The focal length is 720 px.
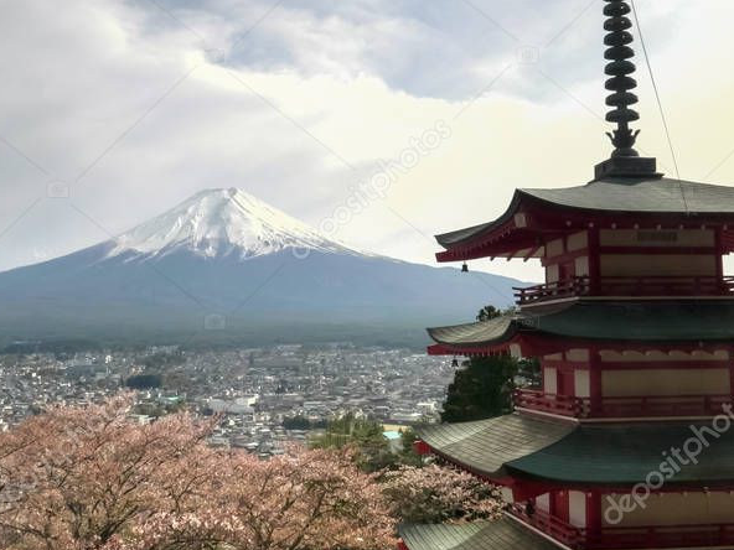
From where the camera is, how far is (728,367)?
38.9 feet

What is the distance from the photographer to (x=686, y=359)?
11814 mm

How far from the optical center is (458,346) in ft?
45.3

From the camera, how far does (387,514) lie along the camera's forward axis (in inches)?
956

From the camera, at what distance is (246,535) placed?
1754 centimetres

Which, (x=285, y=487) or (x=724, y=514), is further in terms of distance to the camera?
(x=285, y=487)

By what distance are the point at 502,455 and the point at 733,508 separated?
3.39m

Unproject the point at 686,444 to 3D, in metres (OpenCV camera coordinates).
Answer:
(4.63, 2.47, 11.08)

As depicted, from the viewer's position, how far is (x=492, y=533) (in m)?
13.7

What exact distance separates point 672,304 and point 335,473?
1125cm

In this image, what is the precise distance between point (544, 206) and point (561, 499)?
493cm

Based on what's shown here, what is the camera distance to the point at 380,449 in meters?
36.2

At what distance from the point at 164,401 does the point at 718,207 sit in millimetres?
64837

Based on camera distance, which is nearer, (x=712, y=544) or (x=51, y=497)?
(x=712, y=544)

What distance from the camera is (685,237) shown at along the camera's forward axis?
1219 cm

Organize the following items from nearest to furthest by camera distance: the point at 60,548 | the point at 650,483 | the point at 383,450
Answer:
the point at 650,483, the point at 60,548, the point at 383,450

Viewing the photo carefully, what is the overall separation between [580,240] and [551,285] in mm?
1001

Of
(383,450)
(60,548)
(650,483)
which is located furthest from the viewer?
(383,450)

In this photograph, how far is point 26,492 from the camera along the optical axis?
18491 mm

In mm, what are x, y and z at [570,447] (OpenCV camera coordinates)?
(2958, 2530, 10953)

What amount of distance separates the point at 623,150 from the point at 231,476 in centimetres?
1436

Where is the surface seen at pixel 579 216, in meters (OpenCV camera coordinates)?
(3.09, -0.87, 10.89)
